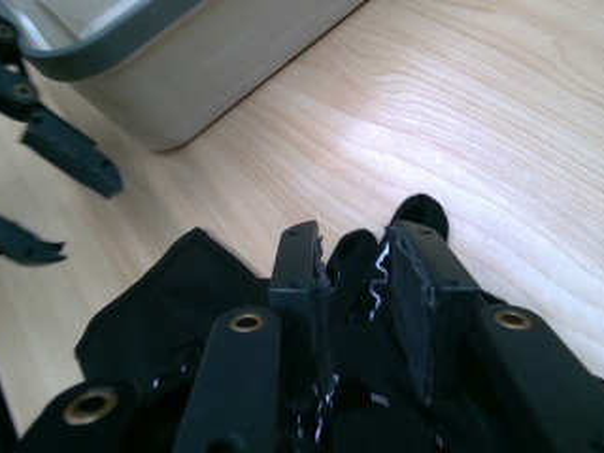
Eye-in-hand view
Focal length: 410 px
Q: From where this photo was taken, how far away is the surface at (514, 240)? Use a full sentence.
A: Relative to the camera, the surface at (514, 240) sits at a depth of 18.6 cm.
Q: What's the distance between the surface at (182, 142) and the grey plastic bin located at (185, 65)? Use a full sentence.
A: The distance of the surface at (182, 142) from the grey plastic bin located at (185, 65) is about 5.3 cm.
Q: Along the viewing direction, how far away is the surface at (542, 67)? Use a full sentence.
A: The surface at (542, 67) appears at a camera distance of 21.9 cm.
